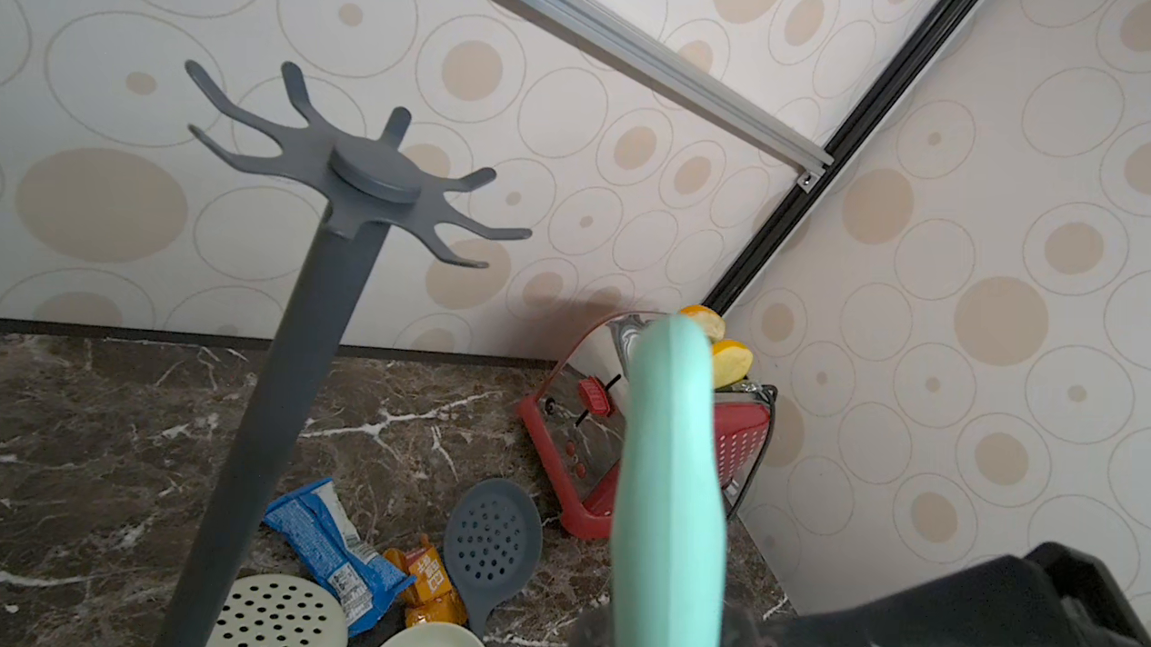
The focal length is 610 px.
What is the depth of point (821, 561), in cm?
87.6
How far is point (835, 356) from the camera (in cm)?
90.1
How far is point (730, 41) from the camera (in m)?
0.705
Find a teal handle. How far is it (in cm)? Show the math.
Position in the image: (669, 525)
Endpoints: (612, 576), (725, 576)
Apparent size = 725 - 612 = 113 px
Real size ≈ 1.3 cm
Depth = focal length * real size / apparent size = 610 * 1.3 / 113 = 7.0 cm
